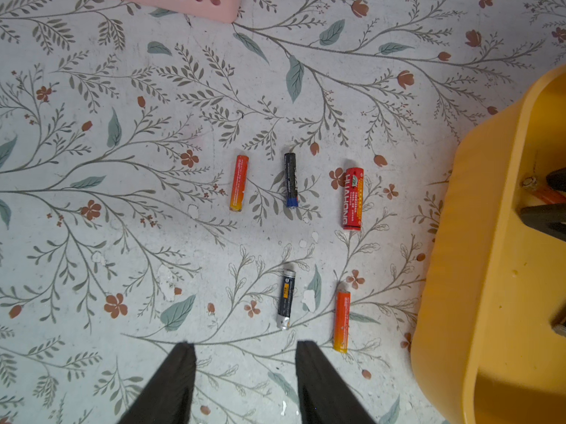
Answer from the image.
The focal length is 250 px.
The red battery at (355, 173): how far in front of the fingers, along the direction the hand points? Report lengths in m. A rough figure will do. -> 0.13 m from the fingertips.
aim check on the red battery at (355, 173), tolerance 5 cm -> no
